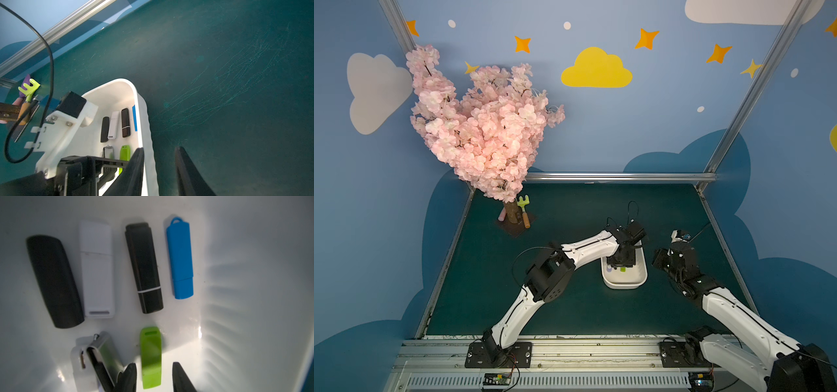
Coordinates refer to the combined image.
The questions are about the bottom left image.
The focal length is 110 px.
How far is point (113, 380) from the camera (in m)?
0.087
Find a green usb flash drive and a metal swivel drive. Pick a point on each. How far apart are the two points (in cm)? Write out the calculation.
Green usb flash drive: pixel (151, 349), depth ≈ 9.5 cm
Metal swivel drive: pixel (101, 357), depth ≈ 8.0 cm
Offset across the image ≈ 3.5 cm
Depth offset = 9.5 − 8.0 = 1.5 cm
Straight-line distance = √(offset across the image² + depth offset²) = √(3.5² + 1.5²) = 3.8 cm
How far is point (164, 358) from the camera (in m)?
0.113
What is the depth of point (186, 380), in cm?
6.9
